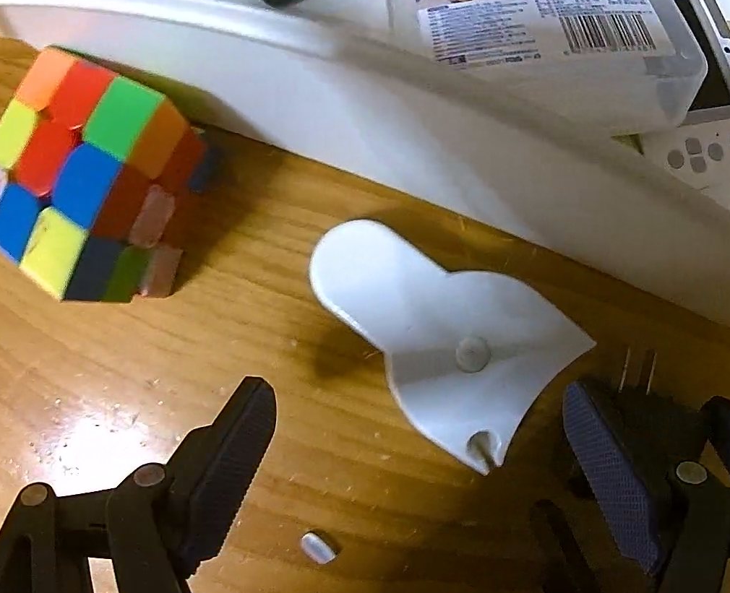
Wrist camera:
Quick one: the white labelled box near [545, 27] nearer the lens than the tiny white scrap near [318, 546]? yep
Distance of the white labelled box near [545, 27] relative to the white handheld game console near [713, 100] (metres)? I get 0.076 metres.
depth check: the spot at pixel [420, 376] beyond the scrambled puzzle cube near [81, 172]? yep
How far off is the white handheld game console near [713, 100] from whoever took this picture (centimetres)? About 11.0 centimetres.
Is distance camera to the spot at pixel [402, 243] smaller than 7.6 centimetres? nope
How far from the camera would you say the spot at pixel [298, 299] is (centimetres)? Around 14.1 centimetres.
